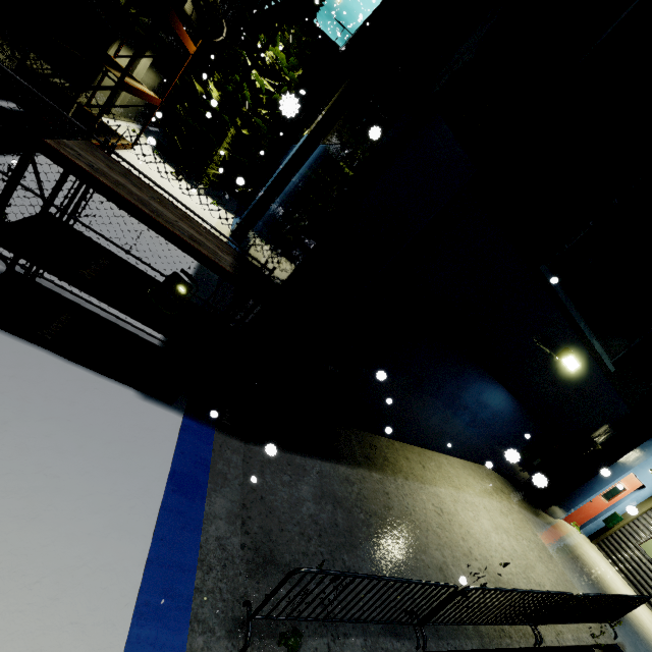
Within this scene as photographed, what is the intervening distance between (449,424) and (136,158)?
46.8ft

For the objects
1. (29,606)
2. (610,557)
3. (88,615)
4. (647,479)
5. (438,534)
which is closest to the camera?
(29,606)

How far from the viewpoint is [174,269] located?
307 inches

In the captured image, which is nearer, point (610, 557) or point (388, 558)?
point (388, 558)

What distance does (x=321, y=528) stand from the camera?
14.5 feet

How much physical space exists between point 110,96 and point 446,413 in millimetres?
11738

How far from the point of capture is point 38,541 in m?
2.55

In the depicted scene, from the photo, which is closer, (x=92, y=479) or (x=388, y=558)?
(x=92, y=479)

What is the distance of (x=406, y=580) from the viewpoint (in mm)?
3270

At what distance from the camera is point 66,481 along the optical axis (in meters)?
2.99

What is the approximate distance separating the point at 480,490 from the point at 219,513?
19.9ft

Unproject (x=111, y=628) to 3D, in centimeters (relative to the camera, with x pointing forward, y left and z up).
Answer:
(249, 164, -230)

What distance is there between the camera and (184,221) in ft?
13.3

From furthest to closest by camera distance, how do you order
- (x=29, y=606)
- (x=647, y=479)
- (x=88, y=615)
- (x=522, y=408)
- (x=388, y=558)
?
(x=647, y=479), (x=522, y=408), (x=388, y=558), (x=88, y=615), (x=29, y=606)

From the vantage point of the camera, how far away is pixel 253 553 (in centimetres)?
371

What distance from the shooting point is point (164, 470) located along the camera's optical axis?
375 cm

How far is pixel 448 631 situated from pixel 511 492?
5199 mm

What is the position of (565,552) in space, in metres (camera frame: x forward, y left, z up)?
(7.59, -5.58, -5.27)

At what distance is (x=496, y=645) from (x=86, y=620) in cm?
489

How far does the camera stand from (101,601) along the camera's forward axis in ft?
8.41

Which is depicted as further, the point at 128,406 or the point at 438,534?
the point at 438,534

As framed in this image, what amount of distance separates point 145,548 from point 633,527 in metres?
14.7

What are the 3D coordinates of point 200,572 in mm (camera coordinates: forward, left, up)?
(3207, 1238, -2420)
